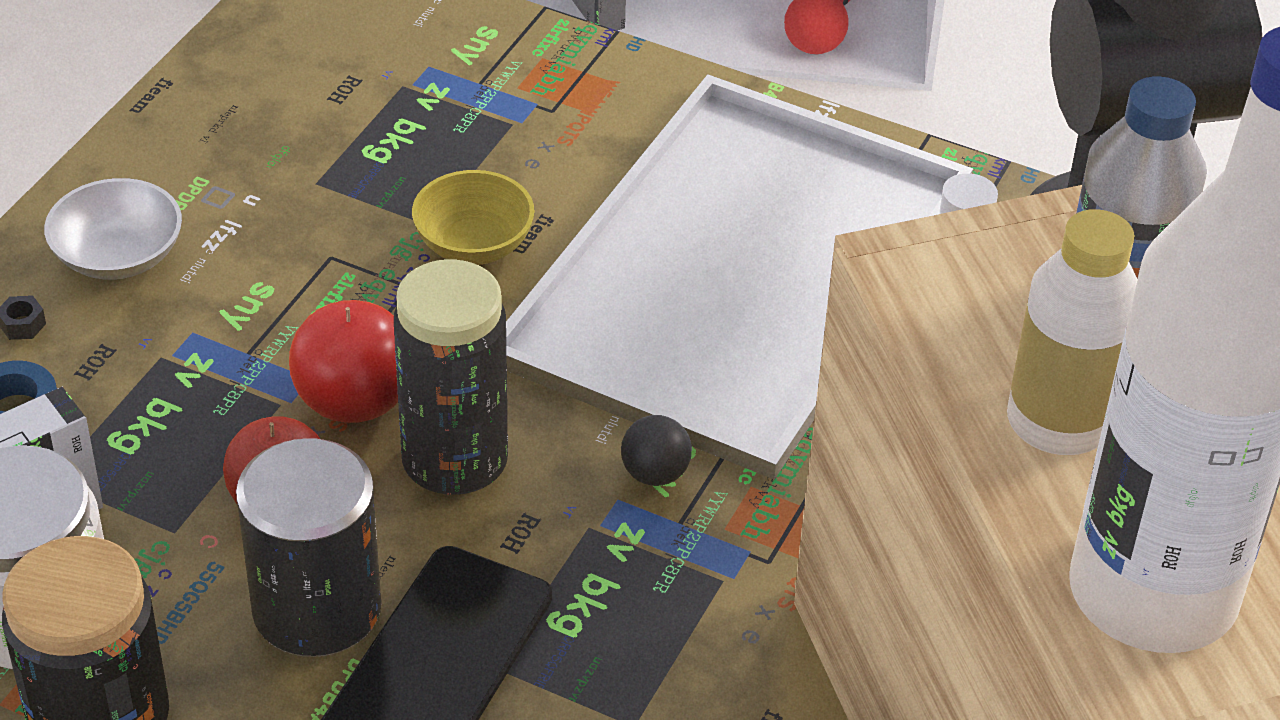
Q: Is the jar at (451,376) out past 7 ft from the camera? Write 1 for yes and 0 for no.
A: 0
Q: Is the bottle at (1073,336) out past 2 ft from the camera? Write 1 for yes and 0 for no.
A: 1
Q: Is the bowl at (113,227) out past 10 ft from the camera? Write 1 for yes and 0 for no.
A: 0
Q: Is point (805,380) out past 10 ft from the camera? Write 1 for yes and 0 for no.
A: 0
Q: Is the nut at (19,310) out past 10 ft from the camera? Write 1 for yes and 0 for no.
A: 0
Q: Is point (847,535) out past 1.9 ft from the camera? Write 1 for yes and 0 for no.
A: 1
Q: If I'm looking through this camera, how far away is point (1058,127) (feet)? A rough figure will do.
A: Approximately 10 ft
